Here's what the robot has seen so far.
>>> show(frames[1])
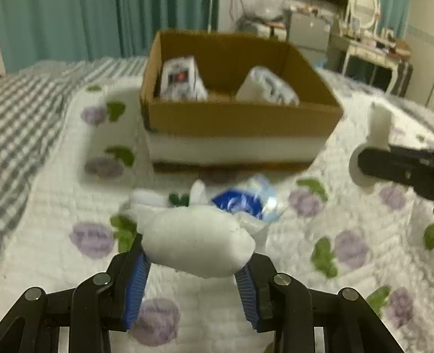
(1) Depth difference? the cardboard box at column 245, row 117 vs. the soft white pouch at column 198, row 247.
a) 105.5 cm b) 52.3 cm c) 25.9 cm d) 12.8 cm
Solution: d) 12.8 cm
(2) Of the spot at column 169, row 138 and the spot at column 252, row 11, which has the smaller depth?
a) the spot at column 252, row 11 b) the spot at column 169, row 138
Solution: b) the spot at column 169, row 138
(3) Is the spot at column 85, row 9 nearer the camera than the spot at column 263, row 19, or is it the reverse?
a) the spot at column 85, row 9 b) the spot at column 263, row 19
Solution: a) the spot at column 85, row 9
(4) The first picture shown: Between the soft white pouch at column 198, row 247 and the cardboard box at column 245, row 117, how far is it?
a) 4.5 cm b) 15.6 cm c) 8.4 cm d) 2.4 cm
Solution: b) 15.6 cm
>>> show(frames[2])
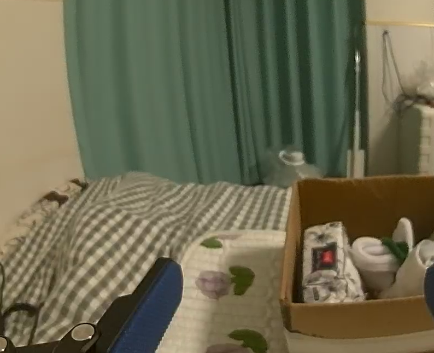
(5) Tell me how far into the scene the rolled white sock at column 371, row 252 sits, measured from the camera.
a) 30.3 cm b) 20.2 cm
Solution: a) 30.3 cm
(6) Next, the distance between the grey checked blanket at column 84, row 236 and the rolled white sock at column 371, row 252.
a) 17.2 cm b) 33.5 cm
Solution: b) 33.5 cm
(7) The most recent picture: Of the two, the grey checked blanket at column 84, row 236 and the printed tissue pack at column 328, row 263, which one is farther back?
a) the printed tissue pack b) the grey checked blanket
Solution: b) the grey checked blanket
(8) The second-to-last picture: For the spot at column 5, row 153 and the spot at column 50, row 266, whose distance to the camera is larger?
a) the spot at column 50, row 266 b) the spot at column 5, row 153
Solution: b) the spot at column 5, row 153
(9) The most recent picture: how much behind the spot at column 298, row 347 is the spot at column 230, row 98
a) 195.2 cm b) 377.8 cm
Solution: a) 195.2 cm
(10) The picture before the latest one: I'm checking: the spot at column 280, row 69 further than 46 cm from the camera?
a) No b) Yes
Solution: a) No
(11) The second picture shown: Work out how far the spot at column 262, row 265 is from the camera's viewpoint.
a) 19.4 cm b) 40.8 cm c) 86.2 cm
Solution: b) 40.8 cm
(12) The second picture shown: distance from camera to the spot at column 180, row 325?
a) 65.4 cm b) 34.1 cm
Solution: b) 34.1 cm
